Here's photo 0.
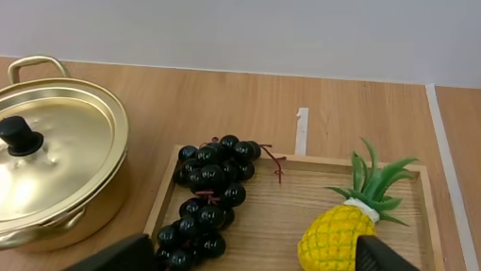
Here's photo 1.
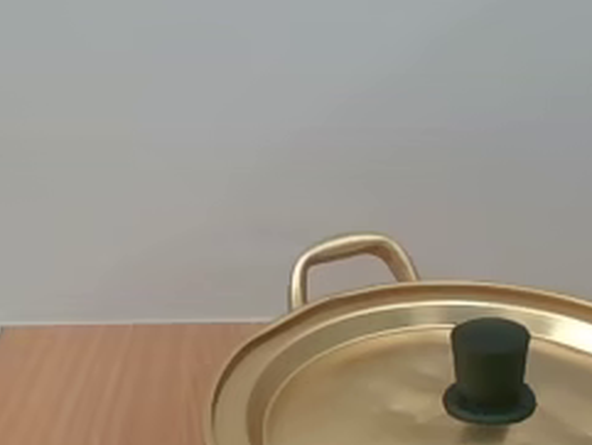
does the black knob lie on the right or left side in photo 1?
right
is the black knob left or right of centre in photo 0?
left
